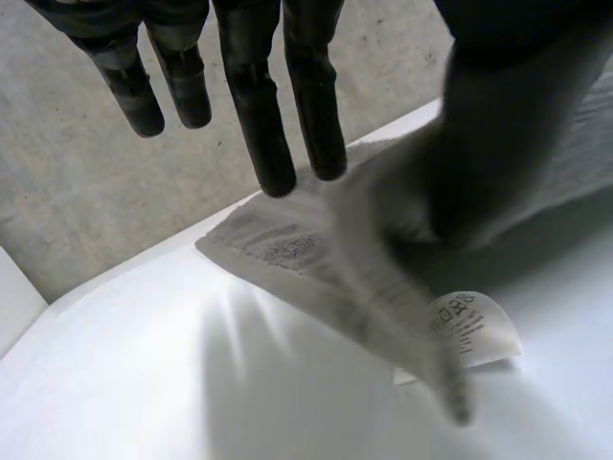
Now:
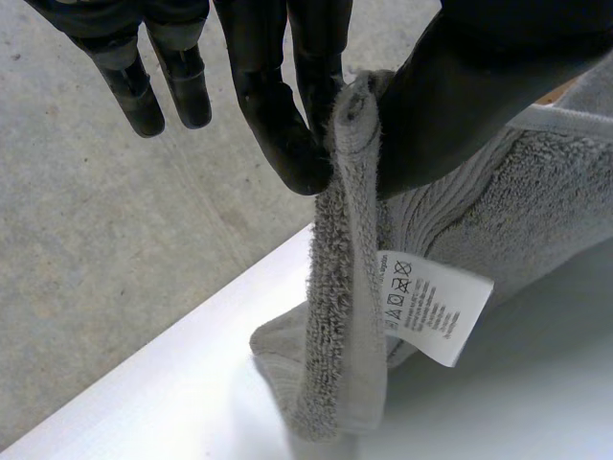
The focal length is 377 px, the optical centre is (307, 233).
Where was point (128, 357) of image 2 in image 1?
[220, 211]
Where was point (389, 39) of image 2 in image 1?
out of view
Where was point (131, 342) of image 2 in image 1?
[224, 196]
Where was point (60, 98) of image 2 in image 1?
out of view
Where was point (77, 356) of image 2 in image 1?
[173, 198]
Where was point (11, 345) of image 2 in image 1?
[117, 174]
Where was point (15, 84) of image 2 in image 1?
out of view
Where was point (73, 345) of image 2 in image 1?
[170, 187]
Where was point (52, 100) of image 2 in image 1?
out of view
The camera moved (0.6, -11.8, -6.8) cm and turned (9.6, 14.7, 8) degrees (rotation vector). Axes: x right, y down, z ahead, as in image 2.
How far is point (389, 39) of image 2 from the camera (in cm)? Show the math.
Same point in image 1: out of view, so can't triangulate
Depth ≈ 98.5 cm
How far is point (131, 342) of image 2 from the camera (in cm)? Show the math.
Same point in image 1: (224, 196)
Lens distortion: small
Without the rotation = (224, 196) rotated by (-9.6, -14.7, -8) degrees = (114, 279)
Disparity in y = 279 − 342 = -63 px
Pixels from centre = 279 − 233 = 46 px
Depth = (focal length × move down − pixels from centre × move ahead) / disparity = (377 × (-11.8) − 46 × (-6.8)) / (-63) = (-4448.6 − (-312.8)) / (-63) = -4135.8 / (-63) = 65.6 cm
